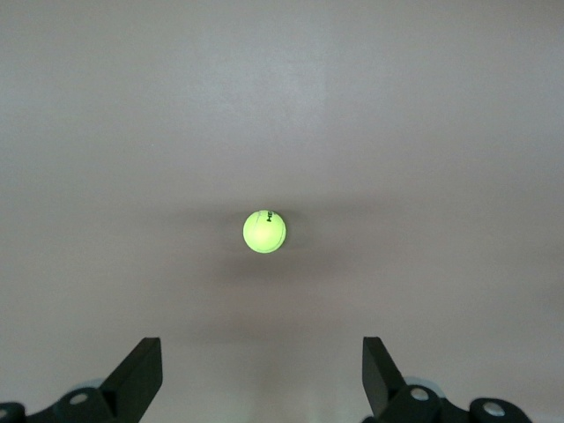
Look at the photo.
measured fingertip distance to the tennis ball = 333 mm.
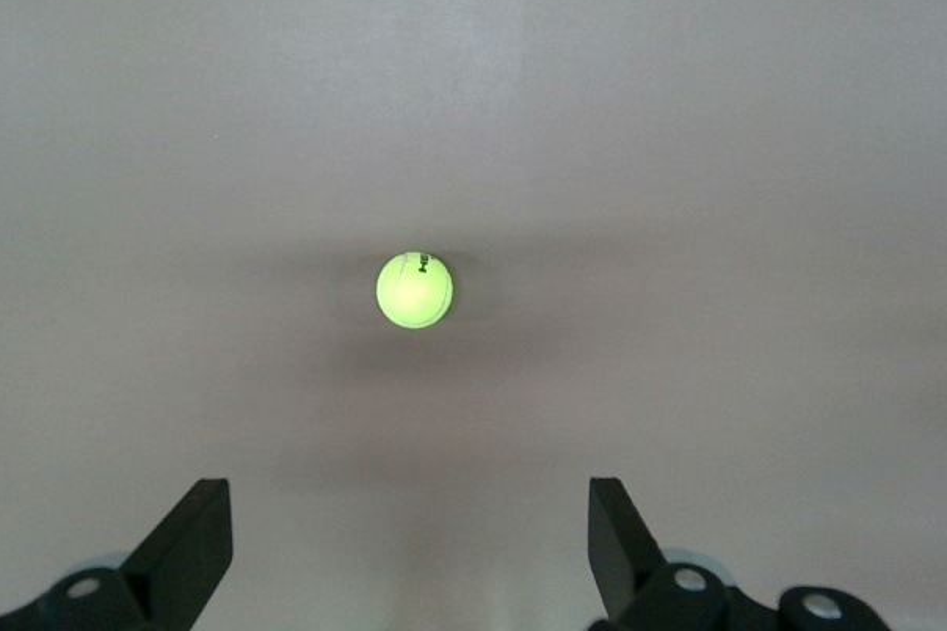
measured fingertip distance to the tennis ball = 334 mm.
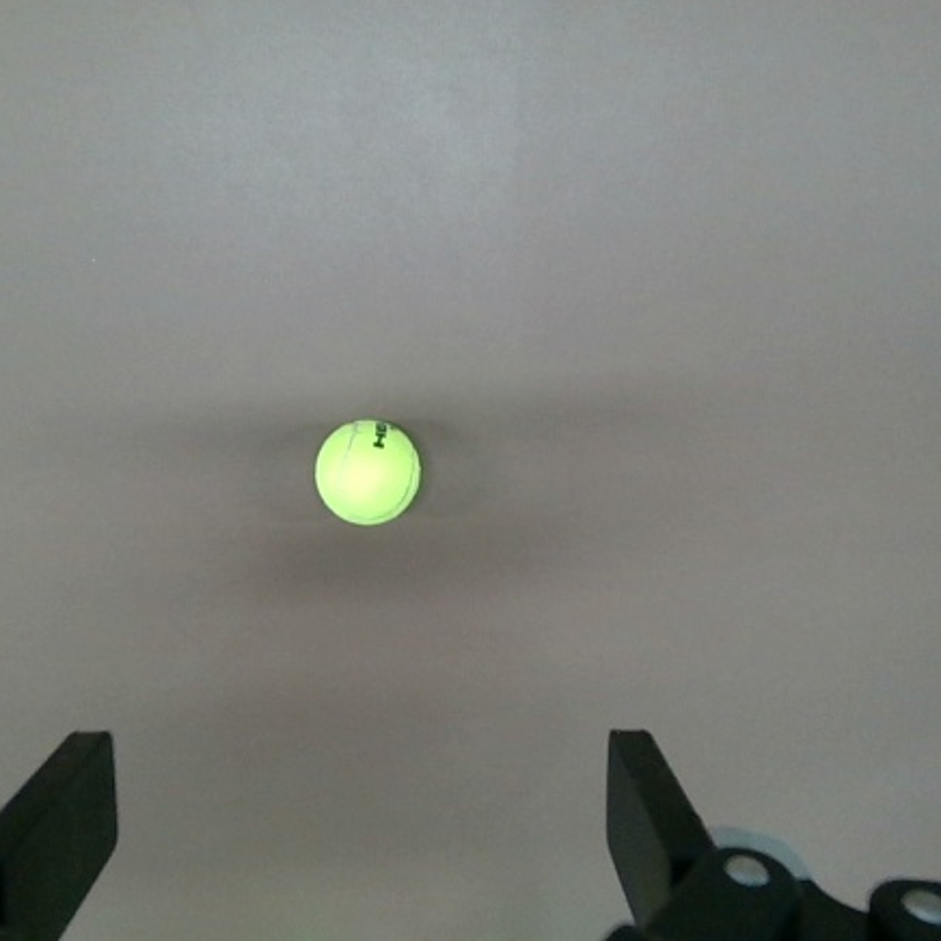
measured fingertip distance to the tennis ball = 334 mm.
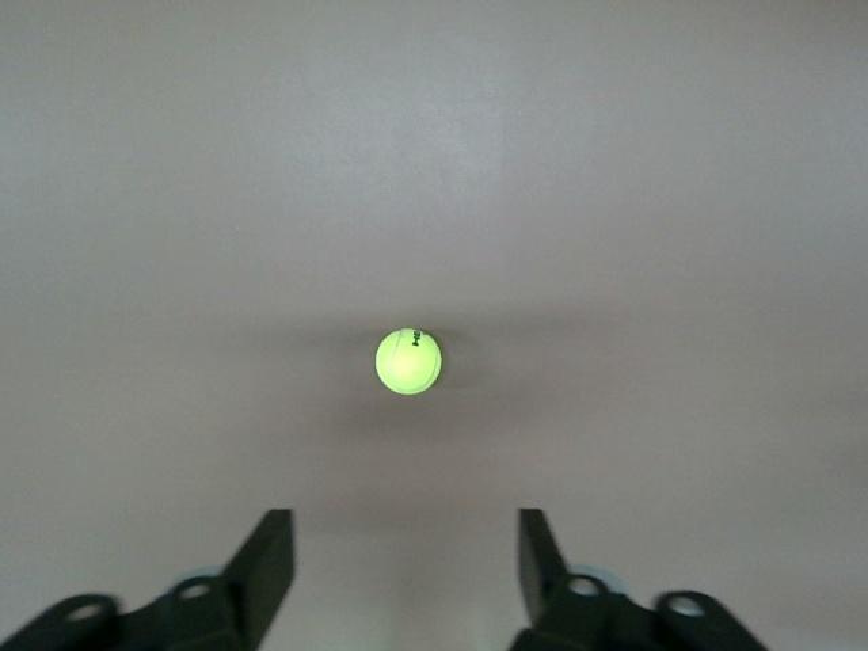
measured fingertip distance to the tennis ball = 335 mm.
